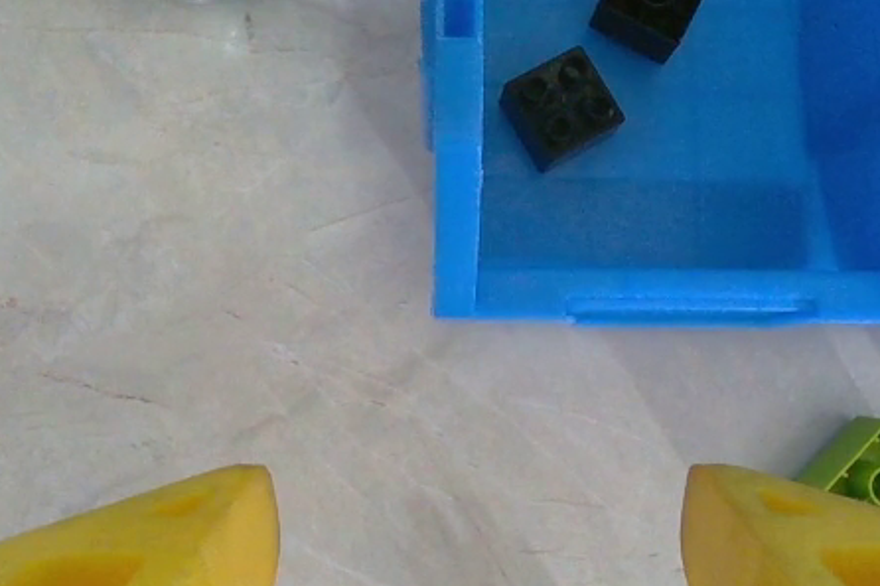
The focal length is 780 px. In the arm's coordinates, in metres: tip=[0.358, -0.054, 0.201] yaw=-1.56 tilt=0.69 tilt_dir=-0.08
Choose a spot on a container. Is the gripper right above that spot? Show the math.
Container: pixel (871, 139)
Spot straight below the gripper: (437, 438)
Offset right in the picture ~ 0.140 m
Offset up in the picture ~ 0.095 m
Picture right, in the arm's axes = (cos(yaw), sin(yaw)) = (cos(-1.56), sin(-1.56)) = (0.011, -1.000)
Picture up, in the arm's axes = (-sin(yaw), cos(yaw)) = (1.000, 0.011)
Move = offset right * picture right + offset up * picture up = 0.140 * (0.011, -1.000) + 0.095 * (1.000, 0.011) = (0.097, -0.139) m
Target = tip + move = (0.358, -0.054) + (0.097, -0.139) = (0.455, -0.193) m
Distance to move = sqrt(0.097**2 + (-0.139)**2) = 0.169 m
Lined up (within 0.02 m)? 0.169 >= 0.02, so no
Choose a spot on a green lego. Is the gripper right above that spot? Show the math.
Green lego: pixel (871, 464)
Spot straight below the gripper: (437, 438)
Offset right in the picture ~ 0.143 m
Offset up in the picture ~ -0.009 m
Picture right, in the arm's axes = (cos(yaw), sin(yaw)) = (cos(-1.56), sin(-1.56)) = (0.011, -1.000)
Picture up, in the arm's axes = (-sin(yaw), cos(yaw)) = (1.000, 0.011)
Move = offset right * picture right + offset up * picture up = 0.143 * (0.011, -1.000) + (-0.009) * (1.000, 0.011) = (-0.007, -0.143) m
Target = tip + move = (0.358, -0.054) + (-0.007, -0.143) = (0.351, -0.197) m
Distance to move = sqrt((-0.007)**2 + (-0.143)**2) = 0.143 m
Lined up (within 0.02 m)? 0.143 >= 0.02, so no
